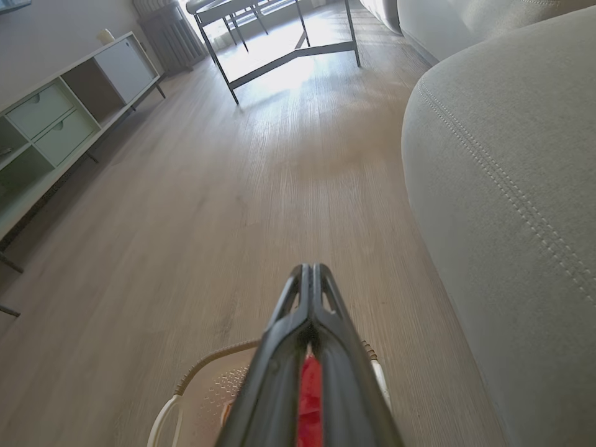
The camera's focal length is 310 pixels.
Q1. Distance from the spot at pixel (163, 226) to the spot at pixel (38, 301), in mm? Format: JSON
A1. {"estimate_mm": 496}

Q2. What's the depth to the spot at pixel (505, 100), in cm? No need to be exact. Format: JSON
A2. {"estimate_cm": 30}

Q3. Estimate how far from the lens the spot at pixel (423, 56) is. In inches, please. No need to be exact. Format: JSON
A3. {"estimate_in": 47}

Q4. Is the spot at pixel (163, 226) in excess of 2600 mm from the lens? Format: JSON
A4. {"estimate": false}

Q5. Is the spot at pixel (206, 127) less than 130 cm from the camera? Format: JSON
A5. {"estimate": false}

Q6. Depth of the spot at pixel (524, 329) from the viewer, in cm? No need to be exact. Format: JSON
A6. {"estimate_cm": 22}

